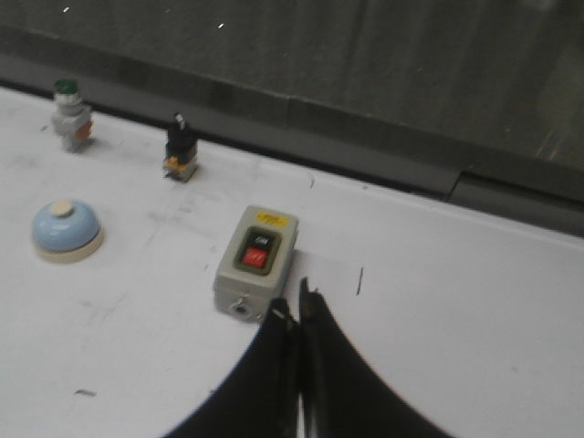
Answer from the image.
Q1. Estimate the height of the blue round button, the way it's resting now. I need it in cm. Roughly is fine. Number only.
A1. 4

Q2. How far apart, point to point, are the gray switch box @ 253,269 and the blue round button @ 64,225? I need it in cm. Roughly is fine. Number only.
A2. 18

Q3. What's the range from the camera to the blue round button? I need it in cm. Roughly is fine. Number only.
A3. 41

